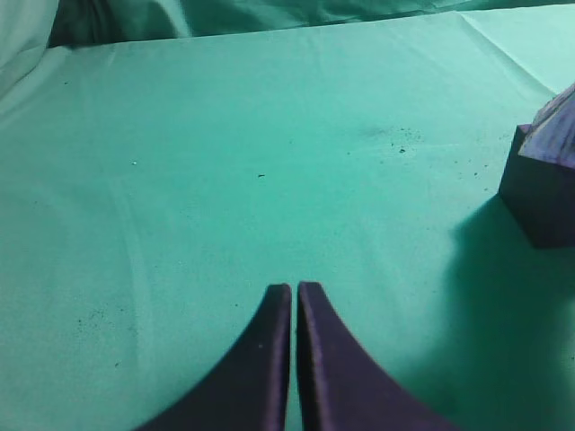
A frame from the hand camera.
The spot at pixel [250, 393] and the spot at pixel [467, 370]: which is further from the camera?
the spot at pixel [467, 370]
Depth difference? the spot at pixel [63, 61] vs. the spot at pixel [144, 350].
about 344 mm
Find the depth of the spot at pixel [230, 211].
about 358 mm
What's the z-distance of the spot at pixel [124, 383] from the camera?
about 252 mm
